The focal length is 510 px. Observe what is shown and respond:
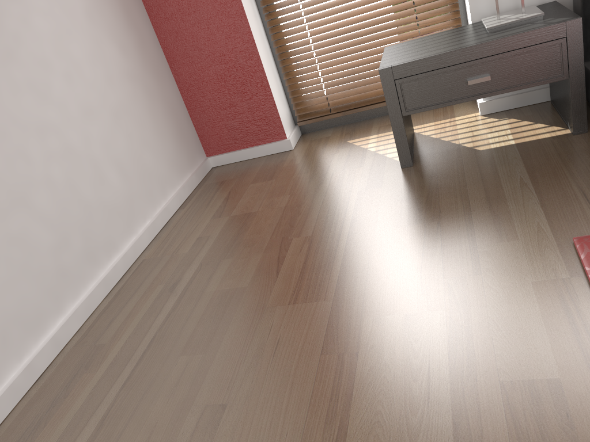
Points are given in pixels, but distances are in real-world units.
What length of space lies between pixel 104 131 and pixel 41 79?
13.3 inches

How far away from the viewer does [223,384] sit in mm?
1322

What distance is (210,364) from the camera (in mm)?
1407

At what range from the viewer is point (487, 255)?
1.45m

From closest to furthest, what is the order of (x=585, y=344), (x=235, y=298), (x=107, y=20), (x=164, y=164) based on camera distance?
(x=585, y=344)
(x=235, y=298)
(x=107, y=20)
(x=164, y=164)

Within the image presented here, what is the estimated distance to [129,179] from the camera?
2.23 metres

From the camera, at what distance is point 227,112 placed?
2769 millimetres

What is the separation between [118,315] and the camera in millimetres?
1795

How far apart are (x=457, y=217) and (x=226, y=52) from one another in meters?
1.53

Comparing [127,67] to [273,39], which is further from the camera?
[273,39]

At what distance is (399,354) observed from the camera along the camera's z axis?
122 cm

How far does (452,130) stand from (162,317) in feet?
4.97

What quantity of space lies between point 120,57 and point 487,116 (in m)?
1.69

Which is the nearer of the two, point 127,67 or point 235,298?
point 235,298

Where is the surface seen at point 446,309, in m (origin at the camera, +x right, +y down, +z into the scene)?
(0.39, 0.23, 1.31)

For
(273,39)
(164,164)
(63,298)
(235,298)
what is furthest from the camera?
(273,39)

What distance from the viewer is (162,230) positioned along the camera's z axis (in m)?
2.35

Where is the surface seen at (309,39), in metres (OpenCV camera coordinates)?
(0.08, -0.95, 2.67)

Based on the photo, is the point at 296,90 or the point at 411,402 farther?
the point at 296,90

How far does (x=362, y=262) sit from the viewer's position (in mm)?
1620

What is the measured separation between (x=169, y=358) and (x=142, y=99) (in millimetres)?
1397

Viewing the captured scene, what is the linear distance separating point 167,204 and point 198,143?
55 centimetres

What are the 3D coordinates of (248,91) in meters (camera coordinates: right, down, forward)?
(-0.24, -0.68, 2.68)
